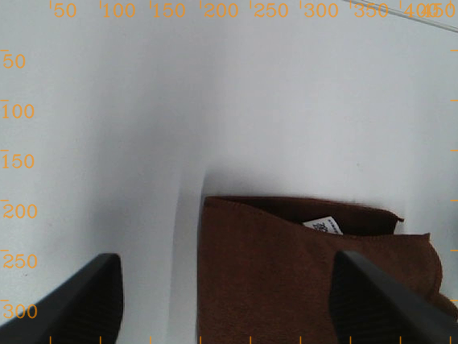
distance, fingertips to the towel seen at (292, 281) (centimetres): 13.4
